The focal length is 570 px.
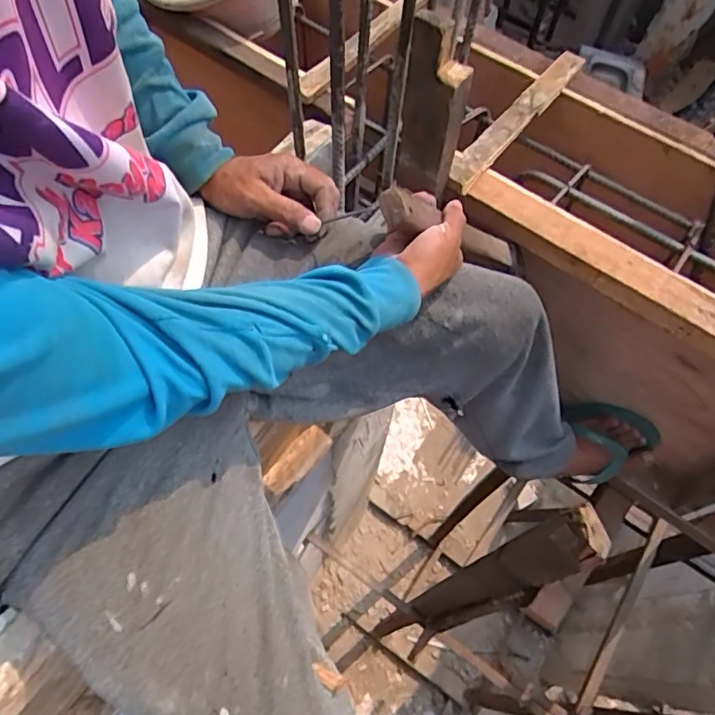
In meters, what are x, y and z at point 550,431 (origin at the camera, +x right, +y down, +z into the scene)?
(0.265, 0.101, 0.777)

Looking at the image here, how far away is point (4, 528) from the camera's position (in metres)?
0.42

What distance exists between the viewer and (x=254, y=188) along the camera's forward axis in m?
0.49

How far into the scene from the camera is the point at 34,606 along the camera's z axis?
1.372 ft

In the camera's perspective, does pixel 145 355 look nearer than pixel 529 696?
Yes

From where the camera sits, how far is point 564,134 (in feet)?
2.80

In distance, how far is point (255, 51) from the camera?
0.84m

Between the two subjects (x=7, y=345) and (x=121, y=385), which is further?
(x=121, y=385)

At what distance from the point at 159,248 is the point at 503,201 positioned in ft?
1.59

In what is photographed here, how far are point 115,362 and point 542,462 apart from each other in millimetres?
675

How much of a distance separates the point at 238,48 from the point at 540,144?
0.47 m

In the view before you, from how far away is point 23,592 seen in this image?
42.1 cm

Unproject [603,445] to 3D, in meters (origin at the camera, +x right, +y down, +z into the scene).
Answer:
(0.382, 0.137, 0.882)

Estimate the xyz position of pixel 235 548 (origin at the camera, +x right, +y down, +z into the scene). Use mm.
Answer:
(-98, 154, 457)

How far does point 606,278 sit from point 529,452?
0.27m

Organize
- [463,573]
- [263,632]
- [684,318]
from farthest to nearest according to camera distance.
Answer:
[463,573] > [684,318] > [263,632]

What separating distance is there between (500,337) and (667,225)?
15.64 inches

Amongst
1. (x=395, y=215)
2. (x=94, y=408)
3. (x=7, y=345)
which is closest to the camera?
(x=7, y=345)

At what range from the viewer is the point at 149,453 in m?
0.44

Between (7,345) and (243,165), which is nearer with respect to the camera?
(7,345)

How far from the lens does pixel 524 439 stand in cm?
76.3

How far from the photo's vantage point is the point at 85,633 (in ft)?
1.33

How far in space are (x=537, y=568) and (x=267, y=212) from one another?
26.74 inches
